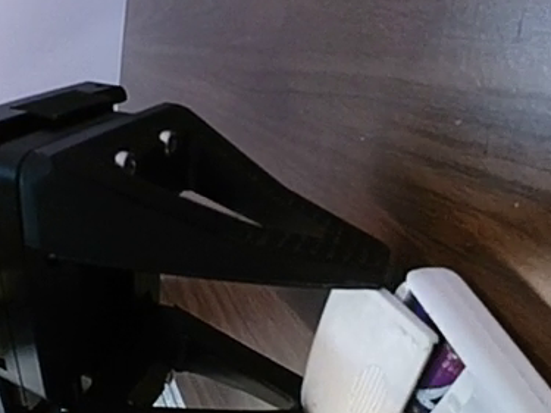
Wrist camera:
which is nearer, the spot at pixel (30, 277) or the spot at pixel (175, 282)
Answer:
The spot at pixel (30, 277).
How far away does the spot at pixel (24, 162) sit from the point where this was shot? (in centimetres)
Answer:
Roughly 9.0 cm.
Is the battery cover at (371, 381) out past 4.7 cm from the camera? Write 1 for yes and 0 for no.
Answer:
1
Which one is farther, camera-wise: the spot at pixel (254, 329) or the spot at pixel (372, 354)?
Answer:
The spot at pixel (254, 329).
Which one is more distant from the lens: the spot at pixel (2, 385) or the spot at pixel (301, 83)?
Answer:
The spot at pixel (301, 83).
